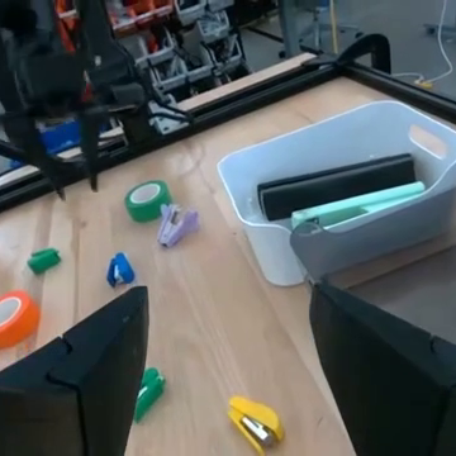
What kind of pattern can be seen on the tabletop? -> The tabletop has a light wood grain pattern.
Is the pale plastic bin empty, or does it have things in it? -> It has things in it
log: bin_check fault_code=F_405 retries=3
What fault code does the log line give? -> The log line gives the fault code F_405.
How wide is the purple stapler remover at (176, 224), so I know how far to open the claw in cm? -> 4.3 centimeters
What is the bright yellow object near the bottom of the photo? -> The bright yellow object is a small stapler.
